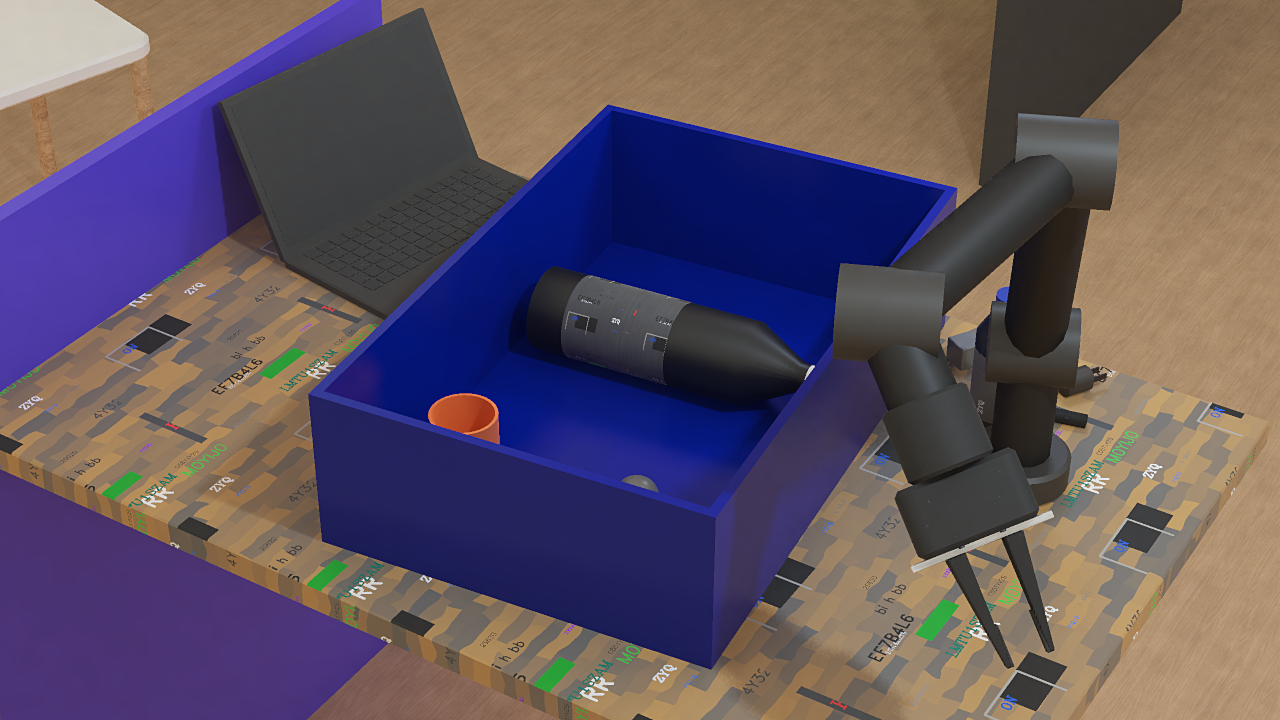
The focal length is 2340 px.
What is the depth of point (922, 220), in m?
2.419
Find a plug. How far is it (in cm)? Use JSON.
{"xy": [1071, 418], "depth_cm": 233.4}
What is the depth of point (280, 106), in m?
2.566
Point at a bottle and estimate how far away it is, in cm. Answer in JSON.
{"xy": [661, 338], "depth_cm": 233.5}
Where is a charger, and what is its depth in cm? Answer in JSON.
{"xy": [1083, 381], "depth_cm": 237.2}
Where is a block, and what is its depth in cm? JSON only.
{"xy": [961, 350], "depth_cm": 240.5}
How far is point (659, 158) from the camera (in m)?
2.528
